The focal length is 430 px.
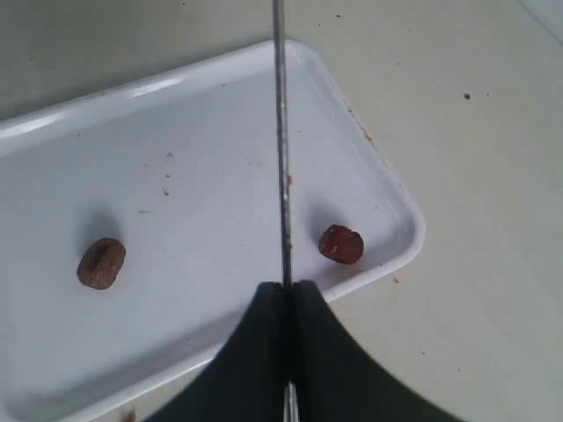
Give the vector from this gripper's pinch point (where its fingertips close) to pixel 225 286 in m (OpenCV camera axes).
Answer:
(-0.034, 0.021, 0.137)

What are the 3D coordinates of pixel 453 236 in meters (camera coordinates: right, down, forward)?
(0.112, 0.027, 0.281)

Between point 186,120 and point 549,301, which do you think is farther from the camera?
point 186,120

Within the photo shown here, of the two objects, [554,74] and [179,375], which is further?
[554,74]

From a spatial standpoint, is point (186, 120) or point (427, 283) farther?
point (186, 120)

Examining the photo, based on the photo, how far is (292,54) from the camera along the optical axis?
13.31 inches

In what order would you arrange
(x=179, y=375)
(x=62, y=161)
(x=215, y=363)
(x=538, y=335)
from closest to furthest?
(x=215, y=363)
(x=179, y=375)
(x=538, y=335)
(x=62, y=161)

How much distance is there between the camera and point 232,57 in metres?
0.33

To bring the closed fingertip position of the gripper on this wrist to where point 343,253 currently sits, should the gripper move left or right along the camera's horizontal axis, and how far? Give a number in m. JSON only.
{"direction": "right", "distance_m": 0.036}

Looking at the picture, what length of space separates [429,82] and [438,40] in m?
0.05

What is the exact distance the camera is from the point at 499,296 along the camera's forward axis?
0.27m

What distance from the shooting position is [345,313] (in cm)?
25.6

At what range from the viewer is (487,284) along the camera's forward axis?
0.27 meters

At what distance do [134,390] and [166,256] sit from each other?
74 millimetres

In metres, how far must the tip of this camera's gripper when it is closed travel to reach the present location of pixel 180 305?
0.15

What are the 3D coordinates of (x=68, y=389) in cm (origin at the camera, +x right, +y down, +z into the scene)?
(-11.1, 10.2, 22.9)

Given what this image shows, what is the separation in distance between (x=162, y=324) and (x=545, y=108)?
12.37 inches

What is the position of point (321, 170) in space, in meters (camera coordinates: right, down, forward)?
(0.028, -0.016, 0.296)

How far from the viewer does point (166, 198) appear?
0.917ft

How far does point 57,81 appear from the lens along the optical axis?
1.041ft

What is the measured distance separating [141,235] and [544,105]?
0.31 m

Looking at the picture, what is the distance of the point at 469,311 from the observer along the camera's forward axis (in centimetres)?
26.0

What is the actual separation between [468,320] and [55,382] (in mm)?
232

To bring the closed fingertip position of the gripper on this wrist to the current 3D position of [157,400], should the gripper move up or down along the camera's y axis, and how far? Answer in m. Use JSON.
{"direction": "down", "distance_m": 0.075}

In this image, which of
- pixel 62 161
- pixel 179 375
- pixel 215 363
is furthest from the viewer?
pixel 62 161

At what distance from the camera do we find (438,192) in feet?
0.97

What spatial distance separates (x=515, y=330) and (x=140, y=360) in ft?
0.71
